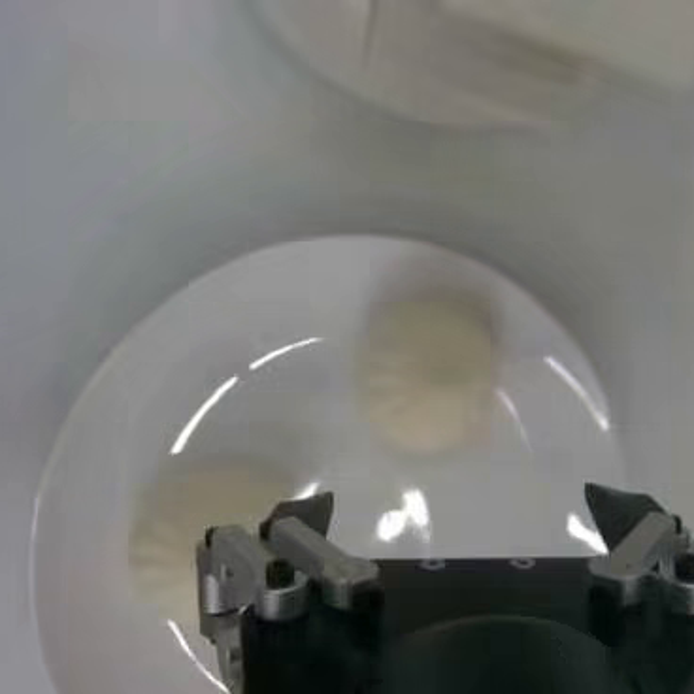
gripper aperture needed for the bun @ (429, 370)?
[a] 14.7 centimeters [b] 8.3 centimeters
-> b
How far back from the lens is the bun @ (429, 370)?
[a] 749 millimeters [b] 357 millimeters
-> b
